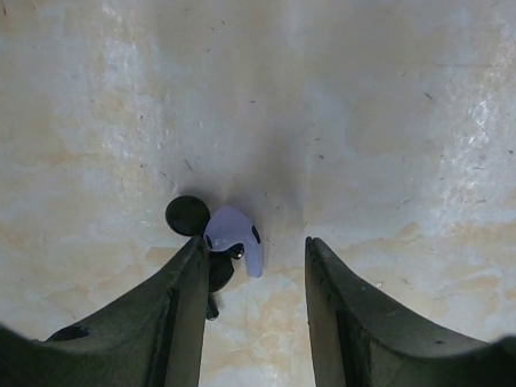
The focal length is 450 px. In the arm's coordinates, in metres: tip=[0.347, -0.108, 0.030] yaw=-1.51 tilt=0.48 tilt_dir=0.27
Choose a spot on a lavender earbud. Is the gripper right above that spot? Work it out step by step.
Lavender earbud: pixel (230, 228)
Spot straight below the gripper: (261, 231)
Offset right in the picture ≈ -0.011 m
Offset up in the picture ≈ 0.003 m
Picture right, in the arm's axes = (cos(yaw), sin(yaw)) = (cos(-1.51), sin(-1.51)) = (0.061, -0.998)
Picture up, in the arm's axes = (-sin(yaw), cos(yaw)) = (0.998, 0.061)
Move = offset right · picture right + offset up · picture up = -0.011 · (0.061, -0.998) + 0.003 · (0.998, 0.061) = (0.002, 0.011) m
Goal = tip + move = (0.347, -0.108) + (0.002, 0.011) = (0.349, -0.097) m
Distance to move = √(0.002² + 0.011²) = 0.011 m
Lined up (within 0.02 m)? 0.011 < 0.02, so yes
